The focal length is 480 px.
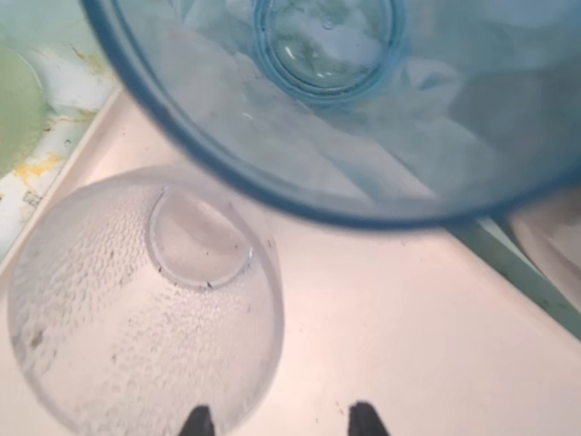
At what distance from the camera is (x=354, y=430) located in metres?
0.10

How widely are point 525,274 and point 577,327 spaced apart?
0.03 meters

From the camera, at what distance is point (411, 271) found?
0.21m

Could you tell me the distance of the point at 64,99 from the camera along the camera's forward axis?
0.20 metres

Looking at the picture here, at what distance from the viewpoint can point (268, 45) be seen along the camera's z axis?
18.9 centimetres

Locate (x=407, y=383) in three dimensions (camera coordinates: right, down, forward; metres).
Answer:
(0.051, 0.066, 0.219)

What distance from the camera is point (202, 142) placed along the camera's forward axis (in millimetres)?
59

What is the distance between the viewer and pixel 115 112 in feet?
0.63

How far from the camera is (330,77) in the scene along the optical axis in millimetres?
191

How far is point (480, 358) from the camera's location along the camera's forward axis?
0.709 feet

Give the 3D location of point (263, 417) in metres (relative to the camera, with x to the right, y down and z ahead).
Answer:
(-0.012, 0.082, 0.225)

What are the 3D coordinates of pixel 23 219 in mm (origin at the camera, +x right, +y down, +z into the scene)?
(-117, 0, 207)

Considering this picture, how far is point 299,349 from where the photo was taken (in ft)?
0.71
